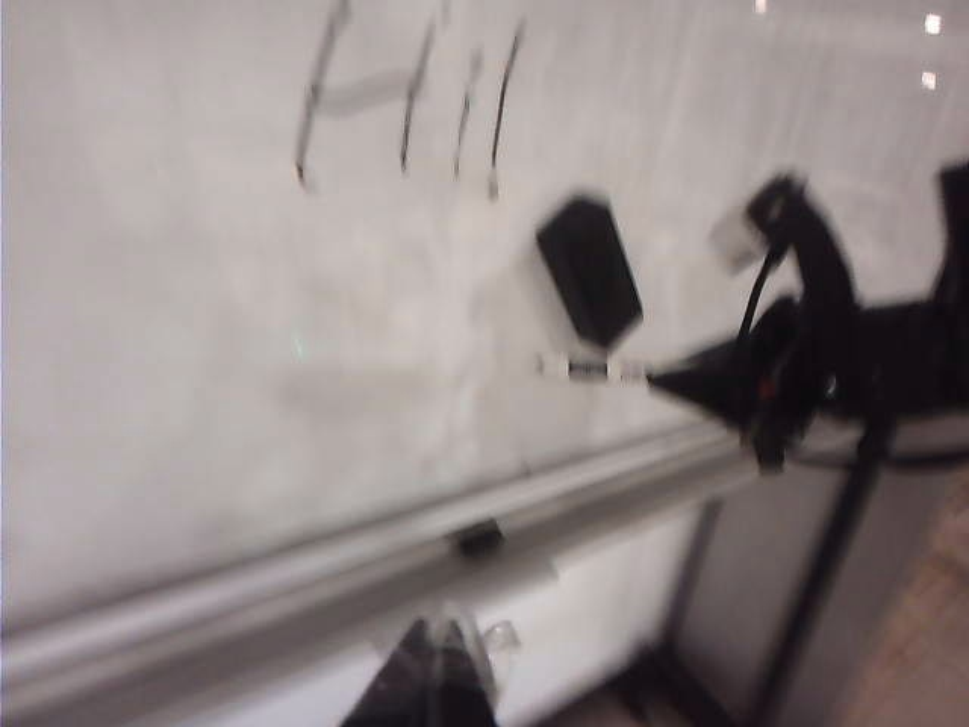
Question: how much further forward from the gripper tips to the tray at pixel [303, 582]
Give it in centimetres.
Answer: The approach-axis offset between the TCP and the tray at pixel [303, 582] is 25.8 cm.

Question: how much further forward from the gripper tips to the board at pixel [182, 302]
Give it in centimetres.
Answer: The approach-axis offset between the TCP and the board at pixel [182, 302] is 23.5 cm.

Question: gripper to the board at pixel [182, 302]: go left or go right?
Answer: Relative to my fingers, the board at pixel [182, 302] is on my left.

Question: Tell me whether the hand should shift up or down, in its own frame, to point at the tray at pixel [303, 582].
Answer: To aim directly at the tray at pixel [303, 582], the end effector must shift, in its own frame, down.

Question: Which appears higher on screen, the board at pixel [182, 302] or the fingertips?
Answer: In the image, the board at pixel [182, 302] appears higher than the fingertips.

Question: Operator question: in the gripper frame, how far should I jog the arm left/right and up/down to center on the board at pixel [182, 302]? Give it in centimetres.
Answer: The sideways and vertical offset from the gripper's axis to the board at pixel [182, 302] is 14.3 cm left and 5.3 cm down.

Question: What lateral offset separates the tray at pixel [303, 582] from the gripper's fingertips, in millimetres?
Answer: The off-center distance of the tray at pixel [303, 582] from the gripper centerline is 119 mm left.

